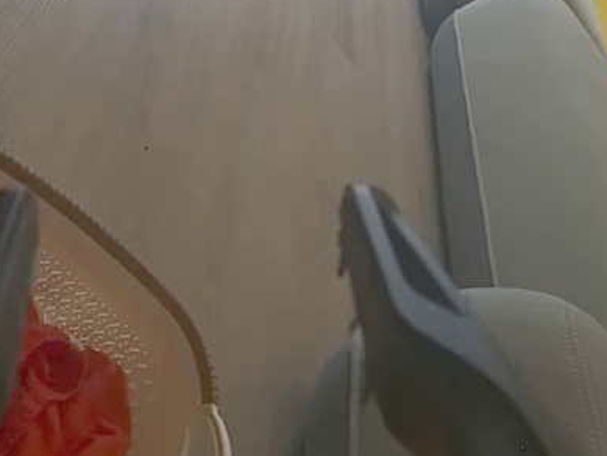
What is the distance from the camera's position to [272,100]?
113.7 cm

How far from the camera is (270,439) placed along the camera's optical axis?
0.860 metres

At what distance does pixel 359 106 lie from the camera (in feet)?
4.634

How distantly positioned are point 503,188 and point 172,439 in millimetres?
1010

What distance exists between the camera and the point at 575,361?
72.5 centimetres

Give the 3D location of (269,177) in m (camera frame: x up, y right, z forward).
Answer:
(0.071, -0.049, 1.053)

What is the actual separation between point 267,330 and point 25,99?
39.3 cm

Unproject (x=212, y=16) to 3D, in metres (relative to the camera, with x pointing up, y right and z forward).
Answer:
(0.307, -0.131, 1.070)

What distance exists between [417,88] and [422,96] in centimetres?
2.1

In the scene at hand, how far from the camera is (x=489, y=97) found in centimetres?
159.0

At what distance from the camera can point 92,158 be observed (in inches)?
30.04

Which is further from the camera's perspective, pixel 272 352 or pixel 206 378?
pixel 272 352

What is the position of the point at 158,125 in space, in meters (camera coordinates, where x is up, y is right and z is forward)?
(0.120, -0.172, 0.879)

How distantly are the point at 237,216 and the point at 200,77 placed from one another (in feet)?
0.648

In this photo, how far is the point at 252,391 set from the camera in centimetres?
86.5

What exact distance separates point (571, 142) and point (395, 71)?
418 millimetres

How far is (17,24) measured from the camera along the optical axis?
28.80 inches

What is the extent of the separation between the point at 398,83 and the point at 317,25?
0.316 metres

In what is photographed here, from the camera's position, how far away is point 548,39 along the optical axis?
5.289 feet
